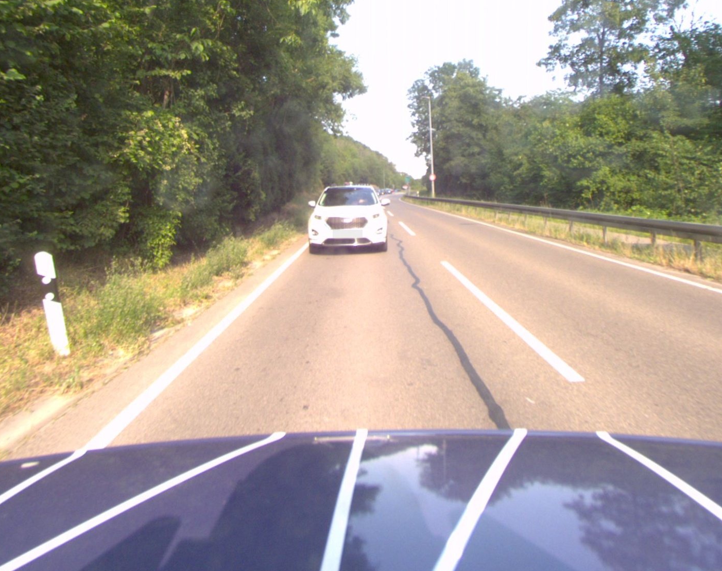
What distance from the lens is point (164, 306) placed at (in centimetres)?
656

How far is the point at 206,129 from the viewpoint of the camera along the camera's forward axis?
9809 millimetres

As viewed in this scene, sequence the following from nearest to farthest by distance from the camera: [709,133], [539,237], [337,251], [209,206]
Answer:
[209,206]
[337,251]
[539,237]
[709,133]

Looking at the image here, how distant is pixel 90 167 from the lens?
6433 mm

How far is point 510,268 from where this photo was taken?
9.45 meters

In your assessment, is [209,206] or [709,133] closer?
[209,206]

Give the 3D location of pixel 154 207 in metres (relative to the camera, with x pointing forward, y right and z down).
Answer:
(8.07, -3.59, -1.35)

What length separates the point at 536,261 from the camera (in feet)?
34.2

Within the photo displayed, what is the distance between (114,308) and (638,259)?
966 cm

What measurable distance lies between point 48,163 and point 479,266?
7.77 metres

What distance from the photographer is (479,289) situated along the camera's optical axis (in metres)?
7.66

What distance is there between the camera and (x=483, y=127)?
44457 mm

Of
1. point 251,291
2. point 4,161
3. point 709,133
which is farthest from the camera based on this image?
point 709,133

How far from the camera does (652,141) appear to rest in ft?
60.5

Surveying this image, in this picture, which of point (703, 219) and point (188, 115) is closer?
point (188, 115)

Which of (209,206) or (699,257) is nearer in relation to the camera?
(699,257)

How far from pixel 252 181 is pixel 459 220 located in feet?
40.0

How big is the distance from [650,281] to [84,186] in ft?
30.0

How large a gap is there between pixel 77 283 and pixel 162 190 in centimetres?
213

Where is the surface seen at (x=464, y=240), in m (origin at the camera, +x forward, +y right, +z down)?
(14.42, 3.19, -1.41)

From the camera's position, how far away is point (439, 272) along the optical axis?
929cm

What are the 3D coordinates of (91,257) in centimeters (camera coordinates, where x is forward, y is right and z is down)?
(774, -440, -47)

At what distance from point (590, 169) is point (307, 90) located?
13.2 m
